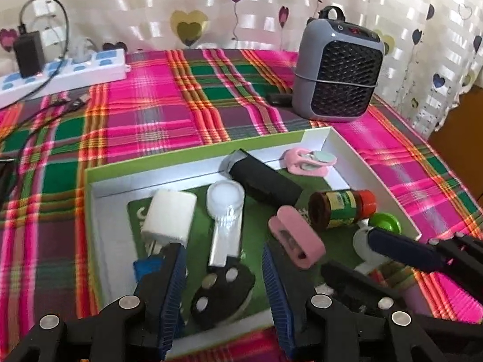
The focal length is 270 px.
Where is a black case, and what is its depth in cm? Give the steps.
Position in the image: (264, 180)
Edge pixels: (223, 158), (296, 203)
Apparent span = √((296 − 223)² + (203 − 158)²) = 86 px
Real span ≈ 7.3 cm
Depth = focal length × real span ÷ apparent span = 270 × 7.3 ÷ 86 = 22.9 cm
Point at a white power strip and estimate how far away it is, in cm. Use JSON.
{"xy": [54, 79], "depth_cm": 31.9}
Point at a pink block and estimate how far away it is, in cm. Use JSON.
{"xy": [295, 235], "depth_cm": 18.3}
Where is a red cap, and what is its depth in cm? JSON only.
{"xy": [368, 204], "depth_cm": 19.9}
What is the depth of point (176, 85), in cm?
36.2
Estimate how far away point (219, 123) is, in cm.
30.3
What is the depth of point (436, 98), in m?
0.657
